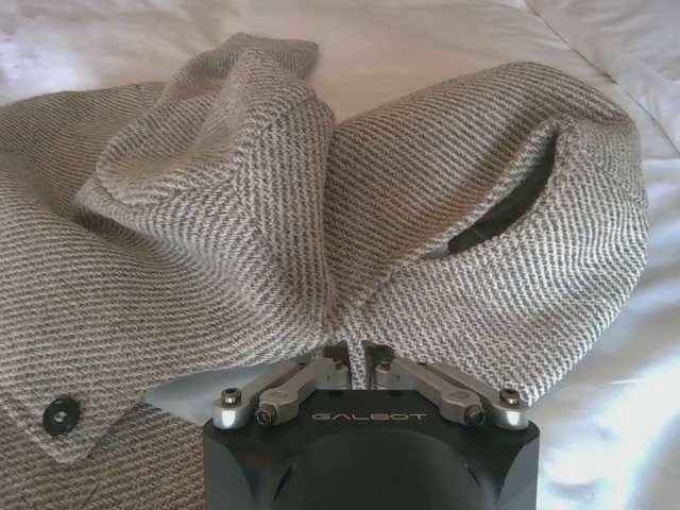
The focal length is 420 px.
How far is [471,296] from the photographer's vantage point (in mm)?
260

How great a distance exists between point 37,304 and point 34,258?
3.1 cm

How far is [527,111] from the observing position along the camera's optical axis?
0.270 metres

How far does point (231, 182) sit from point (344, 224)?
75mm

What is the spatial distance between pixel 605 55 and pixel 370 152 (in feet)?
1.469

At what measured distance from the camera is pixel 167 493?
0.696ft

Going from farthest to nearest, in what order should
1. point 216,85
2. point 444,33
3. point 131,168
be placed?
point 444,33
point 216,85
point 131,168

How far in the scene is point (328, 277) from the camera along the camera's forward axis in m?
0.232

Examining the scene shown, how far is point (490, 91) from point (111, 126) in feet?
1.213

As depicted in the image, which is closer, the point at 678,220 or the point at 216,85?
the point at 678,220

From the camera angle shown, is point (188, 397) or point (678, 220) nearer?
point (188, 397)

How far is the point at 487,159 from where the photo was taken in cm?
27.1

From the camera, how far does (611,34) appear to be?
0.535m

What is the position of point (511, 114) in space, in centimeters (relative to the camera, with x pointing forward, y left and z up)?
(27.1, -11.6, 9.4)

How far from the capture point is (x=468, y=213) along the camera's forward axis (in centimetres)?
25.8

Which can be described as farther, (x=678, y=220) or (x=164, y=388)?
(x=678, y=220)

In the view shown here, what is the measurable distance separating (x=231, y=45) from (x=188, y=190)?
453 millimetres

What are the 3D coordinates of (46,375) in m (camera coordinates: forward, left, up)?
(0.225, 0.158, -0.064)

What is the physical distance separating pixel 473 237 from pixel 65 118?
42.5 cm

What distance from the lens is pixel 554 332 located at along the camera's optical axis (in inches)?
10.05

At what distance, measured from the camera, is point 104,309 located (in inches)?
9.69

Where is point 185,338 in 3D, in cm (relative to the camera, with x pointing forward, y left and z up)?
(24.5, 8.8, -4.7)

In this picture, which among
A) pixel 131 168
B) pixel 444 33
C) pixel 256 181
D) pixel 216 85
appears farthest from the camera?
pixel 444 33
